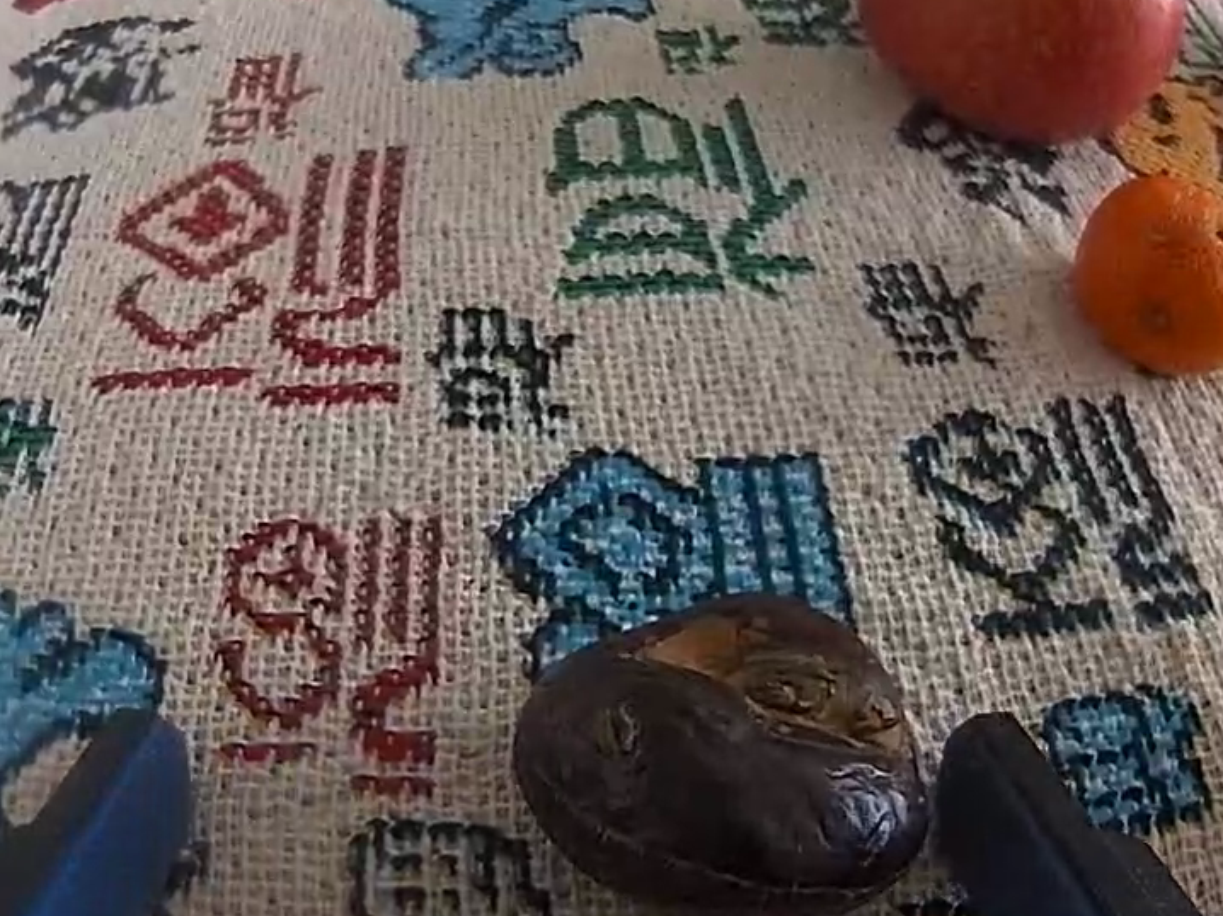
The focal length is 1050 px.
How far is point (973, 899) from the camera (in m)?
0.095
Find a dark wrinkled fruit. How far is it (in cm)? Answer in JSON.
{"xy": [716, 758], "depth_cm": 9.2}
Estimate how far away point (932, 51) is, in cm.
17.5
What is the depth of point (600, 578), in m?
0.131
